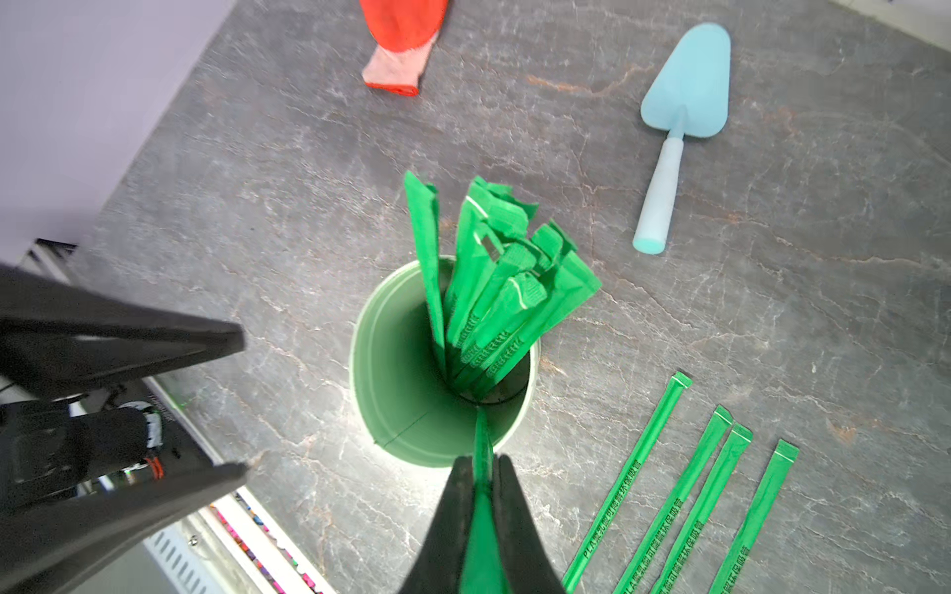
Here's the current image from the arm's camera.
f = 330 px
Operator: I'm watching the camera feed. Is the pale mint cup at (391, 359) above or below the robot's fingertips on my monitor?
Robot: above
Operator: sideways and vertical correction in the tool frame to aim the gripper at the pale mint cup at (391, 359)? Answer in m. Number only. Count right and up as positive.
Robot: (-0.057, -0.045)
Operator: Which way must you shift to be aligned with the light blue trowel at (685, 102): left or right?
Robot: right
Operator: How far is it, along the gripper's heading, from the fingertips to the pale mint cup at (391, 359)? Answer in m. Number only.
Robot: 0.109
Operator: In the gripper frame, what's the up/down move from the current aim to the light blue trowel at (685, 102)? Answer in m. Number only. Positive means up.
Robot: 0.094
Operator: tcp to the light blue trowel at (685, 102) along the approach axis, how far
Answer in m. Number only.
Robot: 0.288
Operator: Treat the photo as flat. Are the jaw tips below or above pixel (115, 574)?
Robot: above
